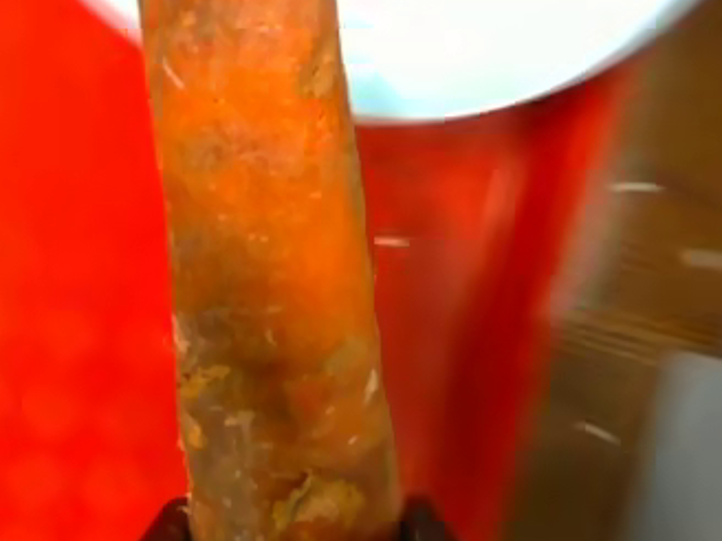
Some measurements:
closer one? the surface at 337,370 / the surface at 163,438 the surface at 337,370
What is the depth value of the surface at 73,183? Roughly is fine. 145 millimetres
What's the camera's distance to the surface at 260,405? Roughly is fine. 73 millimetres
